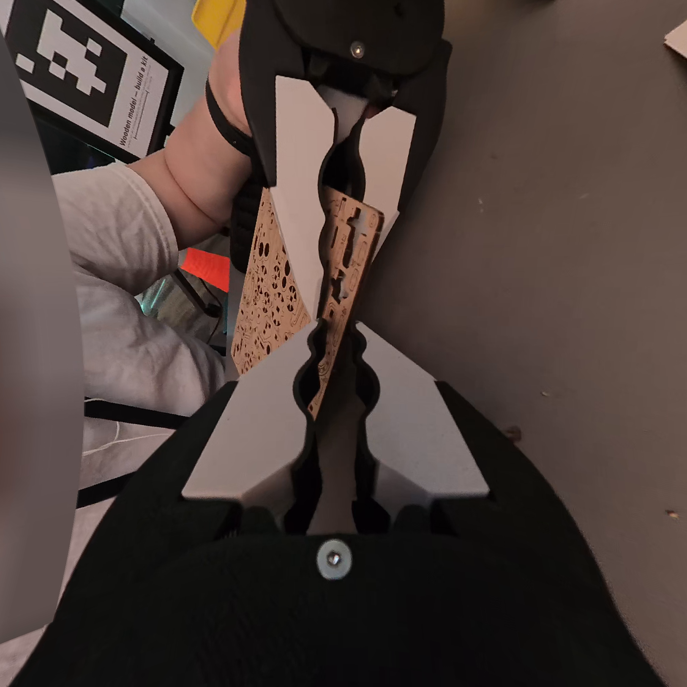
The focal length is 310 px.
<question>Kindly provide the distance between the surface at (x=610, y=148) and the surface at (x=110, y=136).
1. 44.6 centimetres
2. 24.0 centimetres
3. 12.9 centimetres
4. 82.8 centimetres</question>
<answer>4</answer>
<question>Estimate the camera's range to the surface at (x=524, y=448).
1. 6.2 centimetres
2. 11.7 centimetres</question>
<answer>2</answer>
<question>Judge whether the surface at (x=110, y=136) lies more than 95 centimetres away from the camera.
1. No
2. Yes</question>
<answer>1</answer>
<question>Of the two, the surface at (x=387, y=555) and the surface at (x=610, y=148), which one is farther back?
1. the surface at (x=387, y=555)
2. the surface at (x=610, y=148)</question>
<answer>2</answer>
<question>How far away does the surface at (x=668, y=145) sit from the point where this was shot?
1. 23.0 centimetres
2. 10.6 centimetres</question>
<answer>2</answer>
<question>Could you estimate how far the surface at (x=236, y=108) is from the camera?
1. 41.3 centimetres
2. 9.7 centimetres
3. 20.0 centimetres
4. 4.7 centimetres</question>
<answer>3</answer>
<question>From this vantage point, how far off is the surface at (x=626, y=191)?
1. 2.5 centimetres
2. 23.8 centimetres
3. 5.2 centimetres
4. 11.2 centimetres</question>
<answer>4</answer>
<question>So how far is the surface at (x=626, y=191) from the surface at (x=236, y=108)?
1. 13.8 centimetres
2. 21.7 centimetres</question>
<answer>2</answer>
